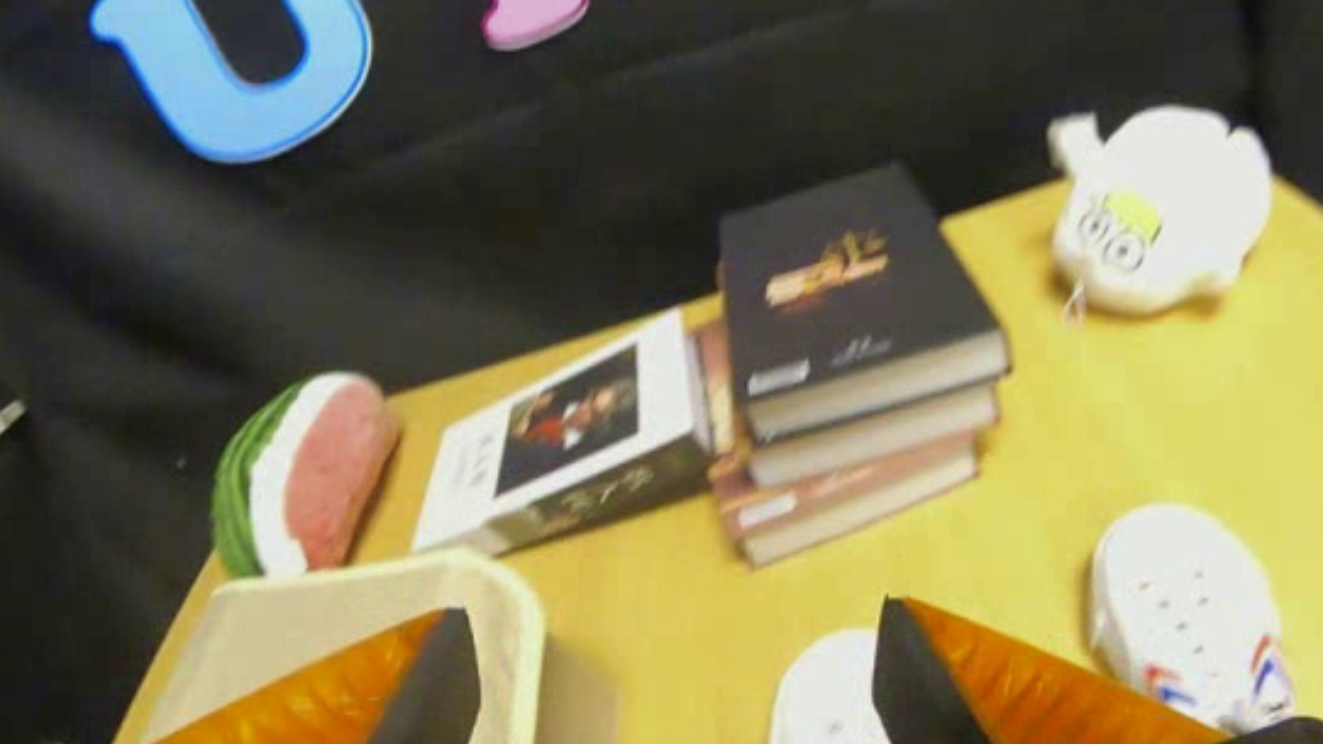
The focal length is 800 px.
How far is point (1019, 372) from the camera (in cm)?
56.8
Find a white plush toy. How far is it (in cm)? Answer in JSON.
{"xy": [1172, 184], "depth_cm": 52.3}
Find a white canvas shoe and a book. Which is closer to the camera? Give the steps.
White canvas shoe: pixel (1182, 603), depth ≈ 30.0 cm
Book: pixel (857, 311), depth ≈ 52.0 cm
Compare the depths: 30.0 < 52.0
Closer: white canvas shoe
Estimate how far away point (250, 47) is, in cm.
76.0
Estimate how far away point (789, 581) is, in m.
0.479
